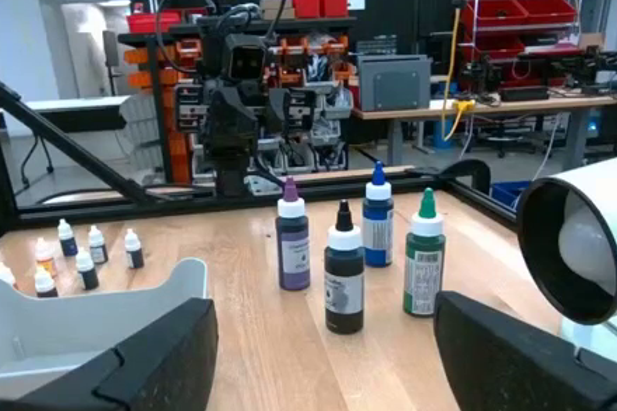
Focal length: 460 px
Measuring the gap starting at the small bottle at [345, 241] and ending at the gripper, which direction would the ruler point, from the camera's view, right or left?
Left

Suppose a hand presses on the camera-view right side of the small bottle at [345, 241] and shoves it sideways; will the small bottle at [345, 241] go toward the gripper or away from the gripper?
Toward the gripper

